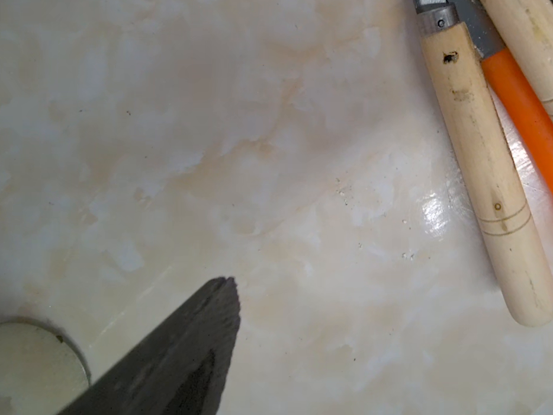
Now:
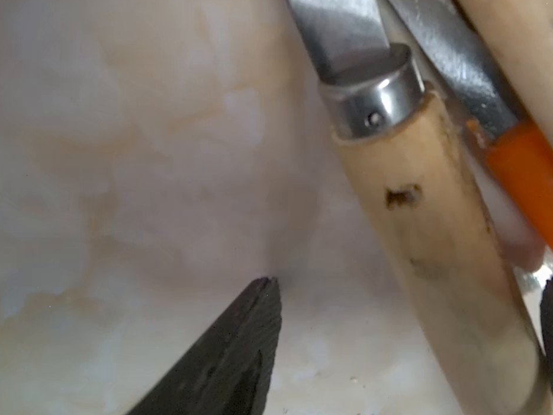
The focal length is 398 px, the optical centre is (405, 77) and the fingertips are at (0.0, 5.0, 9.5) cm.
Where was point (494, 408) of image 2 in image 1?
[492, 185]
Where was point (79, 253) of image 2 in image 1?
[273, 114]
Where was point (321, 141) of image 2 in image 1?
[407, 54]
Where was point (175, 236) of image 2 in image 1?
[323, 107]
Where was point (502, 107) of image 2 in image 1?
[489, 37]
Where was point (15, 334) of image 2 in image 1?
[222, 167]
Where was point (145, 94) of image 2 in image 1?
[329, 27]
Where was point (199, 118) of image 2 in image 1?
[350, 40]
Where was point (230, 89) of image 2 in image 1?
[367, 26]
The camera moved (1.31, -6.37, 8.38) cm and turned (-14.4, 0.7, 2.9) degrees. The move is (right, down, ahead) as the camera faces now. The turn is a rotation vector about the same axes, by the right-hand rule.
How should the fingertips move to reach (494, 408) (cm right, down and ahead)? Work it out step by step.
Same point in image 1: (492, 185)
Lens distortion: small
Corrected for the turn = (492, 185) rotated by (14.4, -0.7, -2.9) degrees = (487, 78)
Disparity in y = 78 − 408 = -330 px
Pixels from centre = 78 − 77 = 1 px
Depth = (focal length × move down − pixels from centre × move ahead) ÷ disparity = (398 × (-6.37) − 1 × 8.38) ÷ (-330) = (-2535.26 − 8.38) ÷ (-330) = -2543.64 ÷ (-330) = 7.7 cm
Right of the camera ≈ 1.7 cm
Down from the camera ≈ 6.0 cm
From the fingertips = (right, down, depth) − fingertips = (1.7, 6.0, 7.7) − (0.0, 5.0, 9.5) = (1.7, 1.0, -1.8) cm
Between the fingers? yes
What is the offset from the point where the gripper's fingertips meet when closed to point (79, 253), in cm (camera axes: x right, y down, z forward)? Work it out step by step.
Same point in image 1: (273, 114)
Lens distortion: small
Corrected for the turn = (273, 114) rotated by (14.4, -0.7, -2.9) degrees = (266, 20)
Disparity in y = 20 − 253 = -233 px
Pixels from centre = 20 − 77 = -57 px
Depth = (focal length × move down − pixels from centre × move ahead) ÷ disparity = (398 × (-6.37) − (-57) × 8.38) ÷ (-233) = (-2535.26 − (-477.66)) ÷ (-233) = -2057.6 ÷ (-233) = 8.8 cm
Right of the camera ≈ -7.3 cm
Down from the camera ≈ 3.7 cm
From the fingertips = (right, down, depth) − fingertips = (-7.3, 3.7, 8.8) − (0.0, 5.0, 9.5) = (-7.3, -1.3, -0.7) cm
Between the fingers? no
